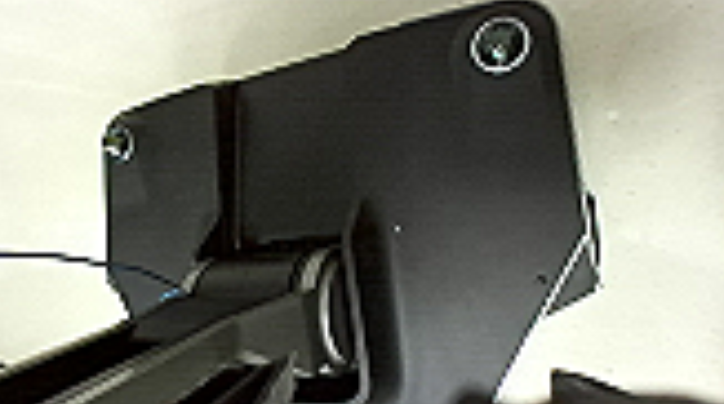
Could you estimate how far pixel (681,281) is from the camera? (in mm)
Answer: 572 mm.
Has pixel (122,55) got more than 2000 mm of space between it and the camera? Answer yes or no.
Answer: No.
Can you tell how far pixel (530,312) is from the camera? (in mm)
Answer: 379 mm.
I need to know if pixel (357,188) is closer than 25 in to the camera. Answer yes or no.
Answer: Yes.
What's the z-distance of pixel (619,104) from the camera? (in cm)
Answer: 58.9 cm.
